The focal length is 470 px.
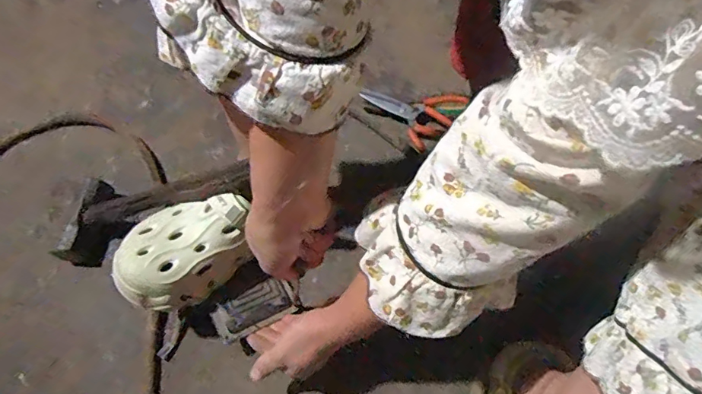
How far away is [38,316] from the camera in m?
0.582

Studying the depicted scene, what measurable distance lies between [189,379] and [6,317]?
0.246 meters

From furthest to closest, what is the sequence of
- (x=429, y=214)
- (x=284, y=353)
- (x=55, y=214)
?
1. (x=55, y=214)
2. (x=284, y=353)
3. (x=429, y=214)

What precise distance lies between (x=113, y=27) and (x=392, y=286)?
73.3 centimetres

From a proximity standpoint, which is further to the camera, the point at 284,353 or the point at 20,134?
the point at 20,134

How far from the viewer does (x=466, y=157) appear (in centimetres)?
29.2

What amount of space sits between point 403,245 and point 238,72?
0.165m

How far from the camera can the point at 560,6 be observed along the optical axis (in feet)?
0.697

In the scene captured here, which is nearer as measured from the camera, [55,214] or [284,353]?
[284,353]

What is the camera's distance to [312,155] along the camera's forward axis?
1.095 ft

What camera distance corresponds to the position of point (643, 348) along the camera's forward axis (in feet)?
0.934

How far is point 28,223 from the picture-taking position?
636mm

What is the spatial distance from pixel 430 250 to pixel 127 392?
423 mm

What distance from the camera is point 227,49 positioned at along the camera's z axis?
27.8cm

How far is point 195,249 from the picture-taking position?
0.504 m

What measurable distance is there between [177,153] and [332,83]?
1.526 feet

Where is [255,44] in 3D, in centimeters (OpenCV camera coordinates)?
(-5.6, -8.9, 27.8)

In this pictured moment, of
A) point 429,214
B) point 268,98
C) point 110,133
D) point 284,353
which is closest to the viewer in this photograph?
point 268,98

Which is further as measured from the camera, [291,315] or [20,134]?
[20,134]

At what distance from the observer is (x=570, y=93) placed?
21.3 cm

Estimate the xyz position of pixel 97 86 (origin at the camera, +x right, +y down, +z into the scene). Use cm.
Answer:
(-40.3, -17.6, 75.6)

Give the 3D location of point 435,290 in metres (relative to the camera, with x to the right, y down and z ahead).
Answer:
(0.060, 0.066, 0.333)

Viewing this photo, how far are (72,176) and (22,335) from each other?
0.221 meters
